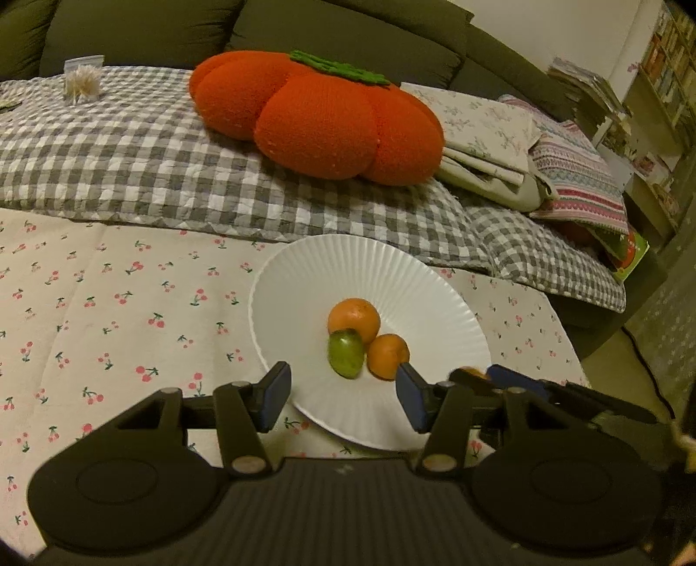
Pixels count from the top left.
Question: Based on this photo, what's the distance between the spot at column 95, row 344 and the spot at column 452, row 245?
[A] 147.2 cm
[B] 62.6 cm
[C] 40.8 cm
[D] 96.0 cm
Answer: C

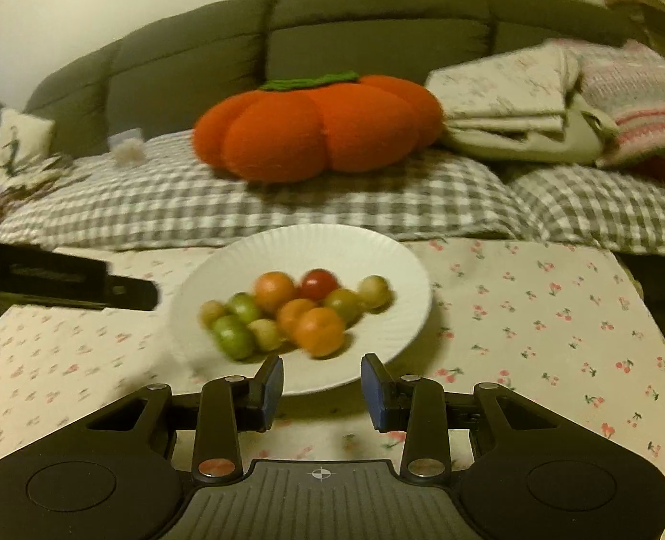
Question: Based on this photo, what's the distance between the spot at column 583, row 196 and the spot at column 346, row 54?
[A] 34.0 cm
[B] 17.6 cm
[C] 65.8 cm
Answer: C

